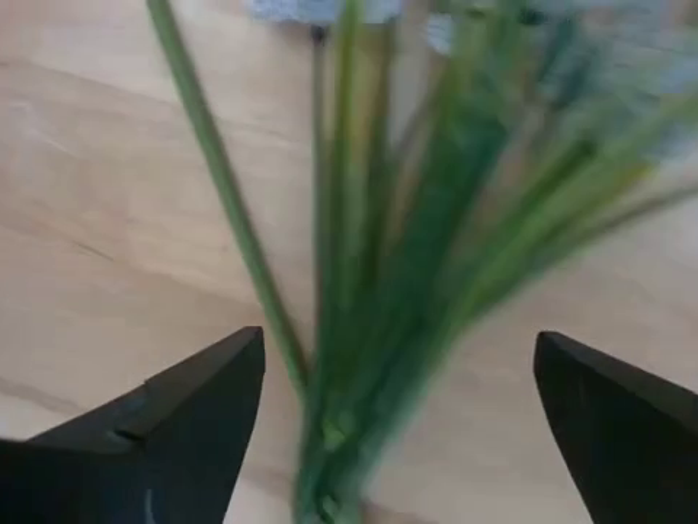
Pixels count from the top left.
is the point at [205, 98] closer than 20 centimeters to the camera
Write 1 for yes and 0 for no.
1
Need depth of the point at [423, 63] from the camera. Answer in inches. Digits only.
5
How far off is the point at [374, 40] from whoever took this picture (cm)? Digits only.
12
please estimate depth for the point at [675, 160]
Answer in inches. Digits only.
4
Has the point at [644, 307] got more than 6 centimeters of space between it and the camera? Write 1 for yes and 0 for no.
1
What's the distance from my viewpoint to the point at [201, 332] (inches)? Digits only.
5
